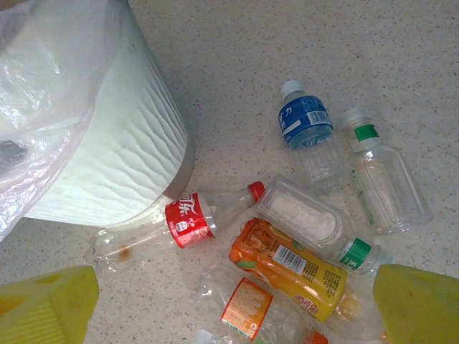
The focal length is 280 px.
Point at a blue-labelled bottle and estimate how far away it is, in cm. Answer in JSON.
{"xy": [306, 125], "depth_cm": 34.8}
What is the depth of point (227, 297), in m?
0.339
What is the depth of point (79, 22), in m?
0.153
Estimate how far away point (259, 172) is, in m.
0.407
